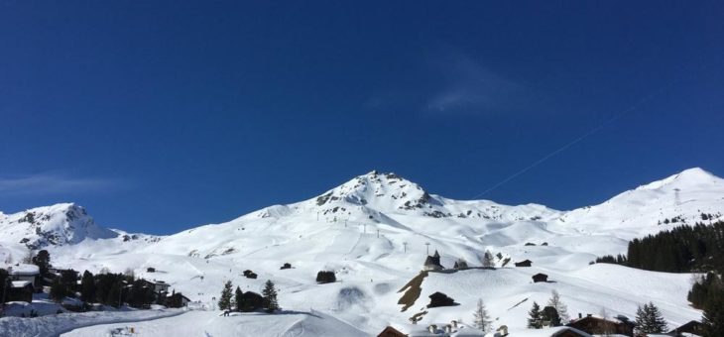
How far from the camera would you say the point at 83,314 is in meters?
65.2

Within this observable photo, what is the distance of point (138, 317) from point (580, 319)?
53064 mm

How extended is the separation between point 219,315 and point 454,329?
3053 cm

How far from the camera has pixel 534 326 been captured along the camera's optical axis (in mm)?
72062

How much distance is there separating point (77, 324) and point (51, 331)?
20.5 feet

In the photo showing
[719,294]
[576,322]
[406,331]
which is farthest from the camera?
[576,322]

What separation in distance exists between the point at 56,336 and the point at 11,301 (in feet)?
84.8

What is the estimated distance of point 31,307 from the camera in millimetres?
71125

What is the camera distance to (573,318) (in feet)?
259

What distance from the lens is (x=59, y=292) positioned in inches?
3137

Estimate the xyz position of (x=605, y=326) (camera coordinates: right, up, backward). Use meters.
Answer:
(27.48, -17.85, -66.19)

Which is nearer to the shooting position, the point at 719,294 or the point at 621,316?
the point at 719,294

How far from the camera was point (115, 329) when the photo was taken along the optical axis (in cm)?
5934

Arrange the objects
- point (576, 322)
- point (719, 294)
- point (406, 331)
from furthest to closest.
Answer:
point (576, 322) → point (406, 331) → point (719, 294)

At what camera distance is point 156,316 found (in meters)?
74.1

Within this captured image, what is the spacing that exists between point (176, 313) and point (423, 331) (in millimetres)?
37909

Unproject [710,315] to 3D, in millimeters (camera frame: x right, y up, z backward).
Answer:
(23351, -9865, -39281)

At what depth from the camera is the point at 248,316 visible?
247 ft

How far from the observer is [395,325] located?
61000 millimetres

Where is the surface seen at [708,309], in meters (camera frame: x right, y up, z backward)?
(23.35, -9.52, -39.50)

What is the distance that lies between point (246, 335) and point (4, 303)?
95.2 ft
